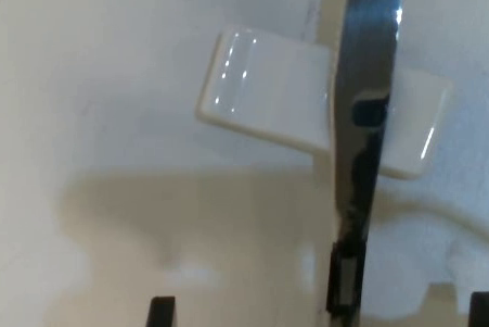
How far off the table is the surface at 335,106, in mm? 16 millimetres
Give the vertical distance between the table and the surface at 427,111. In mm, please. 15 millimetres
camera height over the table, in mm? 226 millimetres
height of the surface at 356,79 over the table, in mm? 18 millimetres
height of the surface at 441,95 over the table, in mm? 16 millimetres
